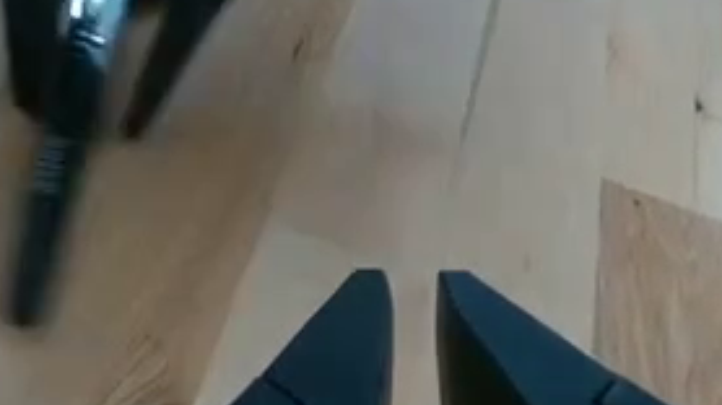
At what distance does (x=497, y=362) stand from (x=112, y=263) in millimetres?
132

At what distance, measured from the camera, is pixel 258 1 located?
258mm

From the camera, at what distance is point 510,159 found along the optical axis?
0.807 feet

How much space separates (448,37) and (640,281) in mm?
97

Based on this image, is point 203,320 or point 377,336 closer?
point 377,336

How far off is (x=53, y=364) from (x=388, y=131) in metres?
0.111

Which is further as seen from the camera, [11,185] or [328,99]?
[328,99]

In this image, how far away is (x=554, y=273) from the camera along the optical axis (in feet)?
0.737

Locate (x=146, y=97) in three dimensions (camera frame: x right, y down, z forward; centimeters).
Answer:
(-5.5, -2.7, 21.3)

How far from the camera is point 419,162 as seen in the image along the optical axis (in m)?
0.236

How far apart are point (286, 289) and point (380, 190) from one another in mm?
41

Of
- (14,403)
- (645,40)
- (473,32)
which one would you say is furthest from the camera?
(645,40)

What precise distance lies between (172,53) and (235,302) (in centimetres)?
6.4

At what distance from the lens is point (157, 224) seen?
0.201 meters

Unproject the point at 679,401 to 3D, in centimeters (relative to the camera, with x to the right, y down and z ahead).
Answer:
(7.8, 4.9, 21.1)

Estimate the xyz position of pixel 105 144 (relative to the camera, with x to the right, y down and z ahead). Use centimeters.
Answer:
(-6.5, -1.5, 21.1)

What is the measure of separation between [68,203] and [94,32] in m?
0.042

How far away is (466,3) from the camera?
284mm

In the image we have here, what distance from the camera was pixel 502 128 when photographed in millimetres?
253

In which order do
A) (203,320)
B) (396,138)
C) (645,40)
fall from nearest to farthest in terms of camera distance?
(203,320) → (396,138) → (645,40)

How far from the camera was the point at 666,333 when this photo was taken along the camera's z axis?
22.3 centimetres

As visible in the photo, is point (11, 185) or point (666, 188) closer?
point (11, 185)

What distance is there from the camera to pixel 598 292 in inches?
8.86
